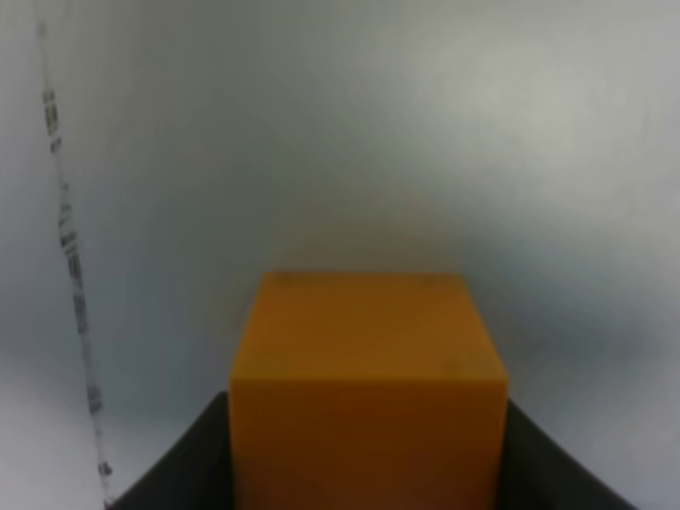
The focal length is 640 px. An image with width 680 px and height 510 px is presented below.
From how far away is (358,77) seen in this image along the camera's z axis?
0.386 ft

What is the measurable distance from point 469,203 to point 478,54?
2.7 cm

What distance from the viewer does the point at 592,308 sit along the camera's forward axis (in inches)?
5.24

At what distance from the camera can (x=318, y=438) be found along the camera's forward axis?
0.10 m

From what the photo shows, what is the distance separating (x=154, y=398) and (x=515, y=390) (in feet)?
0.26

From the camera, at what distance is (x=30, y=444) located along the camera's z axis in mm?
145

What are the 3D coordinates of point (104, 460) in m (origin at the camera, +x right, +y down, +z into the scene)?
(-0.054, 0.045, 0.146)

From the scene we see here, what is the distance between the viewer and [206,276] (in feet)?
0.43

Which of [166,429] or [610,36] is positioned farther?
[166,429]

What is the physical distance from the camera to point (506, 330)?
0.14m

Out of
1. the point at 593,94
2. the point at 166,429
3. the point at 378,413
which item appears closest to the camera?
the point at 378,413

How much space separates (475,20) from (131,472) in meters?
0.12

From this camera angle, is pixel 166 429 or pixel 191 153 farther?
pixel 166 429

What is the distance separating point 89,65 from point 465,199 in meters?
0.07

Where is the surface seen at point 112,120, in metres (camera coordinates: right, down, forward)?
(-0.043, -0.026, 0.120)

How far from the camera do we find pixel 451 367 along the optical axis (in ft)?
0.32

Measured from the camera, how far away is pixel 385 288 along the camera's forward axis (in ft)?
0.41

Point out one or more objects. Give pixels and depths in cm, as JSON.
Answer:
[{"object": "orange cube", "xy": [367, 384], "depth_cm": 9.4}]
